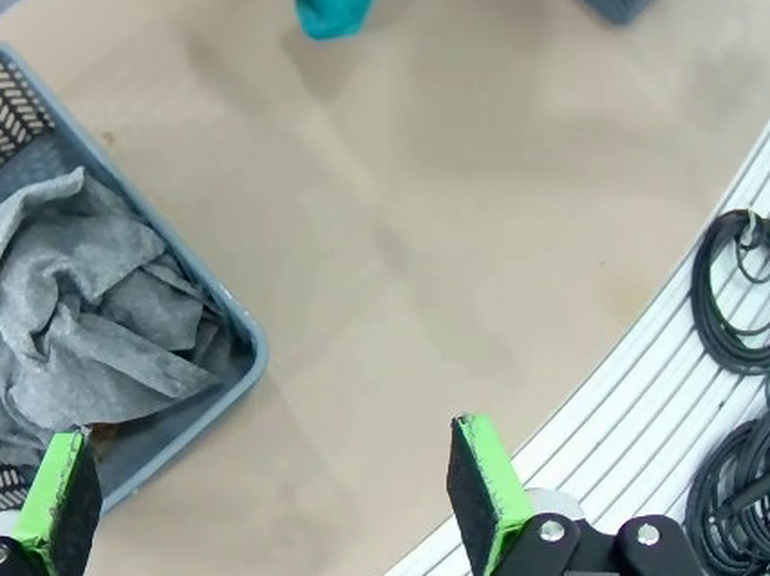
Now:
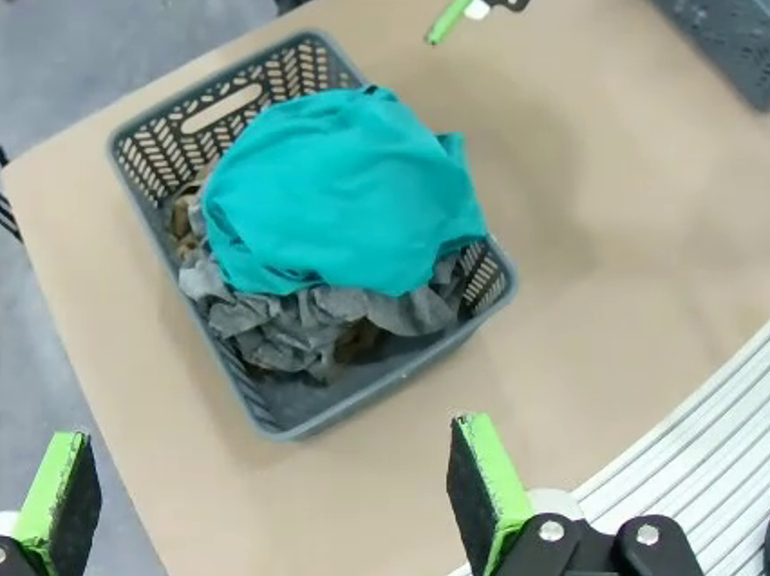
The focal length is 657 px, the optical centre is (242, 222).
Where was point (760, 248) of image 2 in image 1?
[632, 201]
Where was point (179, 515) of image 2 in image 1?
out of view
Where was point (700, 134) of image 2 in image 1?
[539, 66]
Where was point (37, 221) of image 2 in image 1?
out of view
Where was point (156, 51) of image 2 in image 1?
out of view
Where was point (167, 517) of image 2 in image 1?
out of view
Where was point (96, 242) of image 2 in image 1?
out of view
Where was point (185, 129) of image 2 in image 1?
out of view
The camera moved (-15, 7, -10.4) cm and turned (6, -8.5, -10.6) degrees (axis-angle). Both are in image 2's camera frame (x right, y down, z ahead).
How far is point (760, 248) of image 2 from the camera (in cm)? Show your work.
Same point in image 1: (632, 201)
Lens distortion: too large to triangulate
Depth by eye ≈ 52.6 cm
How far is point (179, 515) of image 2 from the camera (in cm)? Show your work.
Same point in image 1: out of view, so can't triangulate
Depth by eye ≈ 53.9 cm
